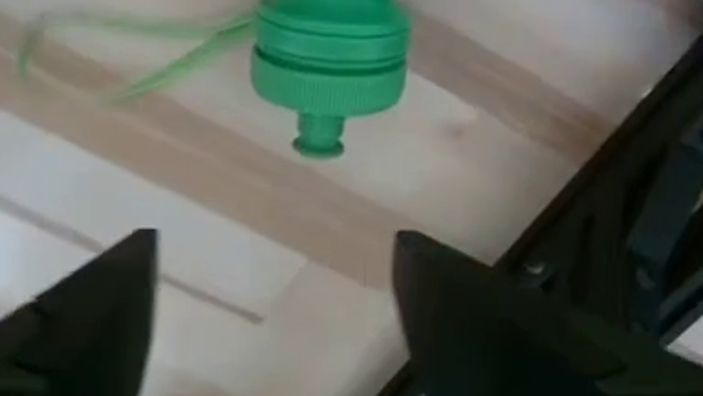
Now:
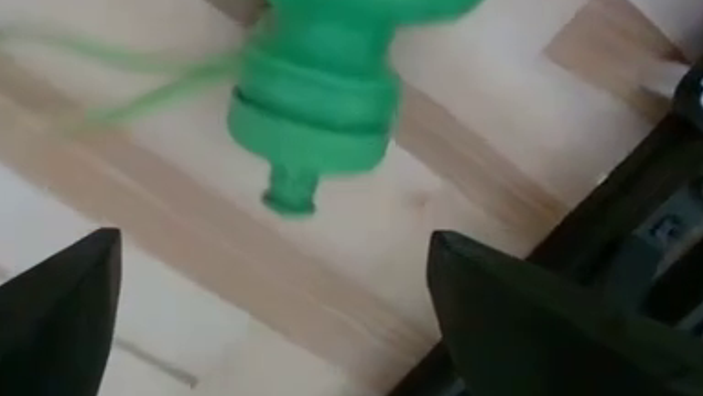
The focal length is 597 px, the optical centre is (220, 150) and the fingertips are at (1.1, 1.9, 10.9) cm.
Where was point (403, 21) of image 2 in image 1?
out of view
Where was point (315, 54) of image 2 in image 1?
[325, 5]
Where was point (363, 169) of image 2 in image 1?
[384, 108]
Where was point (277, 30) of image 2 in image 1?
out of view
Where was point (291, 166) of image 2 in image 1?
[315, 114]
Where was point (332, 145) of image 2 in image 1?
[351, 90]
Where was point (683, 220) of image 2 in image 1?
out of view
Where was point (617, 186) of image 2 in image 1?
[662, 96]
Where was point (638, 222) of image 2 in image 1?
[684, 131]
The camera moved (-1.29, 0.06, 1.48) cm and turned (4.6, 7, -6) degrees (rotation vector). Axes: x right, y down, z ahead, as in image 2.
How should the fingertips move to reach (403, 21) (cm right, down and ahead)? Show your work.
Match in image 1: out of view, so can't triangulate
Estimated depth ≈ 13.9 cm
Right of the camera = (x - centre x) · depth / focal length = (403 - 220) · 13.9 / 597 = 4.3 cm
Down from the camera = (y - centre y) · depth / focal length = (21 - 150) · 13.9 / 597 = -3.0 cm
Offset = (right, down, depth) - fingertips = (4.3, -3.0, 13.9) - (1.1, 1.9, 10.9) = (3.2, -4.9, 3.0) cm
If I closed now, would that point be between the fingertips? no
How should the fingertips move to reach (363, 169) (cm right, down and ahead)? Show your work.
Match in image 1: (384, 108)
Lens distortion: small
Corrected for the turn = (384, 108) rotated by (-4.6, -7, 6) degrees = (309, 170)
Shift in x = 309 - 363 = -54 px
Pixels from centre = 309 - 220 = 89 px
Depth = (focal length · move right - pixels from centre · move ahead) / shift = (597 · (-1.29) - 89 · 1.48) / (-54) = (-770.13 - 131.72) / (-54) = -901.85 / (-54) = 16.7 cm
Right of the camera = (x - centre x) · depth / focal length = (363 - 220) · 16.7 / 597 = 4.0 cm
Down from the camera = (y - centre y) · depth / focal length = (169 - 150) · 16.7 / 597 = 0.5 cm
Offset = (right, down, depth) - fingertips = (4.0, 0.5, 16.7) - (1.1, 1.9, 10.9) = (2.9, -1.4, 5.8) cm
If I closed now, would that point be between the fingertips? no
